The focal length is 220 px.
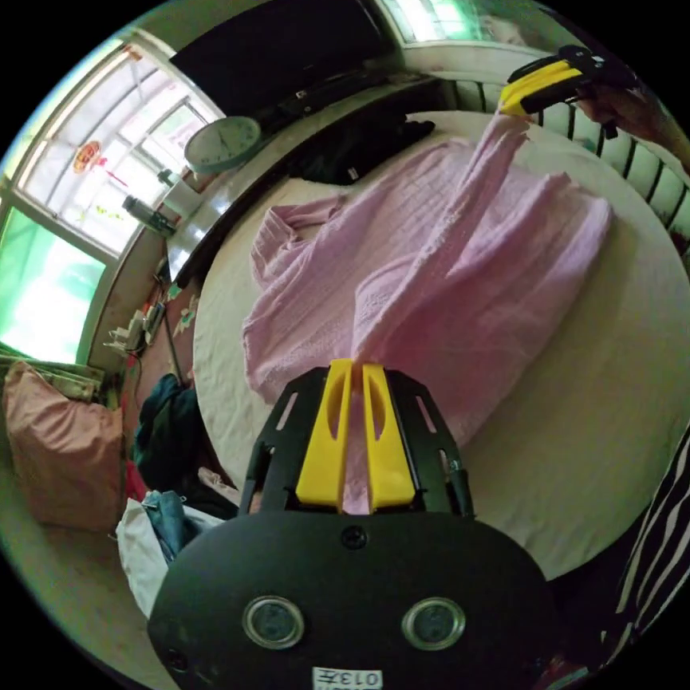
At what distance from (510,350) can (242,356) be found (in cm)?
37.3

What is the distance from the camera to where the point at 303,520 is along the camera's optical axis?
0.046m

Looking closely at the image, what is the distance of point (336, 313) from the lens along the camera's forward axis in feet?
0.945

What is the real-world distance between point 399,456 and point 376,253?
287 mm

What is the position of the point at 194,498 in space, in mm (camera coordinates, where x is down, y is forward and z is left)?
(275, 300, 287)

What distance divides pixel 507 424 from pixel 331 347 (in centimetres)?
21.5

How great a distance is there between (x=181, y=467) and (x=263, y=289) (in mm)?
415

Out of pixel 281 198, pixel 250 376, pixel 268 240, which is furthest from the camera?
pixel 281 198

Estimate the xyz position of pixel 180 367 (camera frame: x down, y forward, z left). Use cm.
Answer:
(5.7, 56.3, 48.7)

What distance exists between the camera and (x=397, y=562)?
3.5cm

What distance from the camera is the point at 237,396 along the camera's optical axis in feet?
1.079

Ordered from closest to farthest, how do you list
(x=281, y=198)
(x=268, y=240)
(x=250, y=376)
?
(x=250, y=376) → (x=268, y=240) → (x=281, y=198)

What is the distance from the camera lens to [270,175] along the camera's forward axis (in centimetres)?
52.1

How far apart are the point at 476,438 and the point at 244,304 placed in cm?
41.4

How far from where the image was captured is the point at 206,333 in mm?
427

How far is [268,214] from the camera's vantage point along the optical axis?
1.268 ft

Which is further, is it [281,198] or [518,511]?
[281,198]

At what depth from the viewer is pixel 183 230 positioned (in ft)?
2.280

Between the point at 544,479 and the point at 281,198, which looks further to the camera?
the point at 281,198

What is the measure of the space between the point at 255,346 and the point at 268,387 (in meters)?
0.063

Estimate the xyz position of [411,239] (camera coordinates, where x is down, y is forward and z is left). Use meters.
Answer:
(-0.148, 0.287, -0.090)

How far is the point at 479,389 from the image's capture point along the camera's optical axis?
19.0cm

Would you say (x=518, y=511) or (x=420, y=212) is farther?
(x=420, y=212)
